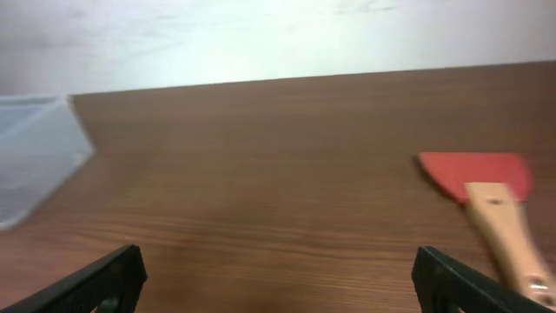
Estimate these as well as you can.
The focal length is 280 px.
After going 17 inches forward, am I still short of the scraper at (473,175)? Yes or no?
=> No
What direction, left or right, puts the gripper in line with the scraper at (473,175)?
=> Right
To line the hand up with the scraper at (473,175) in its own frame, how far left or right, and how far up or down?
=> Right: 7.9 inches, then down: 2.5 inches
